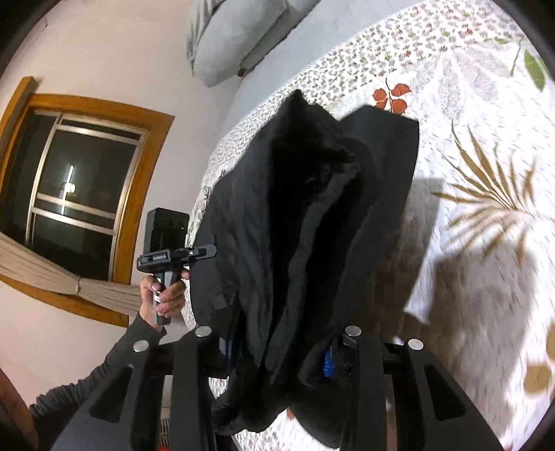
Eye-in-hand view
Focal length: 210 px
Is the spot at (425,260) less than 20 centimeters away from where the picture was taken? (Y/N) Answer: Y
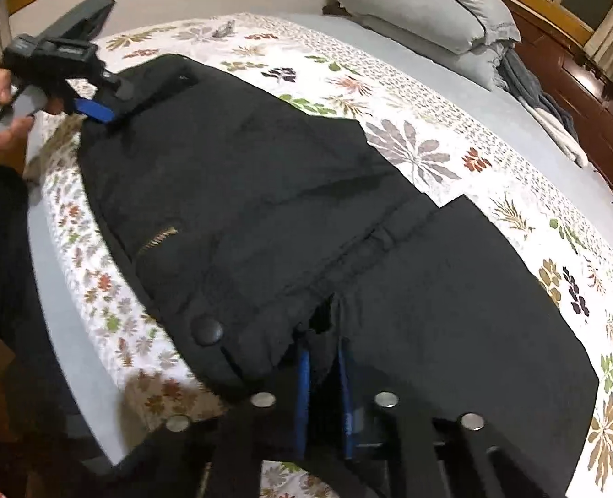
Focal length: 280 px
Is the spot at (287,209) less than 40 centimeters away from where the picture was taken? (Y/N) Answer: Y
